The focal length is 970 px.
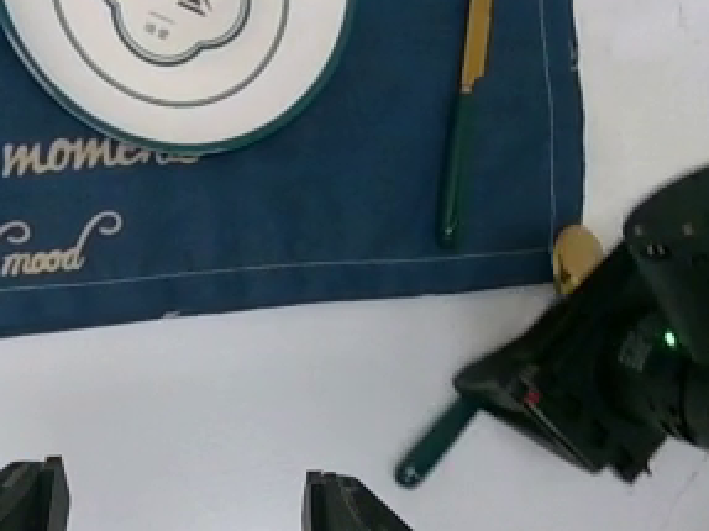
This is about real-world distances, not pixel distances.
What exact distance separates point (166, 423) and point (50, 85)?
0.553 ft

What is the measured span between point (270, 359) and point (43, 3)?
0.201 m

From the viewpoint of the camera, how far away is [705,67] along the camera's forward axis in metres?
0.620

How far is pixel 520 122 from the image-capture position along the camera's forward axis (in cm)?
56.1

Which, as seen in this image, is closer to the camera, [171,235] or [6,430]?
[6,430]

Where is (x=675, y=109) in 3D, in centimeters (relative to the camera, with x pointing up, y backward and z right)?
(8.9, -61.0, 18.4)

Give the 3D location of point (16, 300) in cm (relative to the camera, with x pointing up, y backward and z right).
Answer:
(-1.5, -43.6, -15.7)

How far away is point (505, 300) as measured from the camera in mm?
556

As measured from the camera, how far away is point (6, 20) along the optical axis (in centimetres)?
42.6

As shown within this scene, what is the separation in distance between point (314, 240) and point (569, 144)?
0.540ft

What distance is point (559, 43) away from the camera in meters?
0.574

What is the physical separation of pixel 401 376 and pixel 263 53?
182 mm

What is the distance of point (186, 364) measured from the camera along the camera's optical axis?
474 millimetres

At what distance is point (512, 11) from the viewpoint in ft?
1.840

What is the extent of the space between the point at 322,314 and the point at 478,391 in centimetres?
8.9

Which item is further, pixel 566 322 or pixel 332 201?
pixel 332 201

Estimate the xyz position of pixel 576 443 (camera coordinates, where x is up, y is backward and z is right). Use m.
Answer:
(-0.083, -0.459, 0.101)

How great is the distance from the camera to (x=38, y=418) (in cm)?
44.1

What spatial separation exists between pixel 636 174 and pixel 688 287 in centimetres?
25.5

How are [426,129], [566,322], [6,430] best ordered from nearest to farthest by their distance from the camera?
1. [6,430]
2. [566,322]
3. [426,129]

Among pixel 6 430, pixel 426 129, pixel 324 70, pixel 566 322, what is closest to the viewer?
pixel 6 430

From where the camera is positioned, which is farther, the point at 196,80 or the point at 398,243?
the point at 398,243

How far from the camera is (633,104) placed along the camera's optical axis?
0.597 metres
